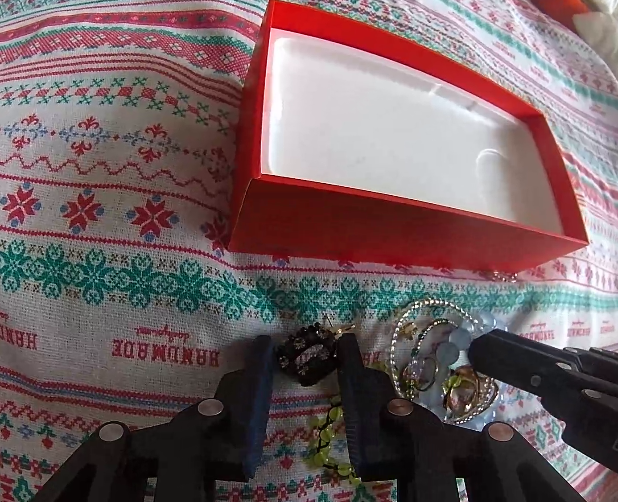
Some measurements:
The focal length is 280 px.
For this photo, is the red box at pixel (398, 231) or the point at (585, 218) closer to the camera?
the red box at pixel (398, 231)

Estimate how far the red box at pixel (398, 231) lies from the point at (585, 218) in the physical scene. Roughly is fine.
approx. 275 mm

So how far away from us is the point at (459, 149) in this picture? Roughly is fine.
approx. 145 mm

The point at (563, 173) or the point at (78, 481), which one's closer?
the point at (78, 481)

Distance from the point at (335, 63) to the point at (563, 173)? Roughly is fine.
approx. 151 mm

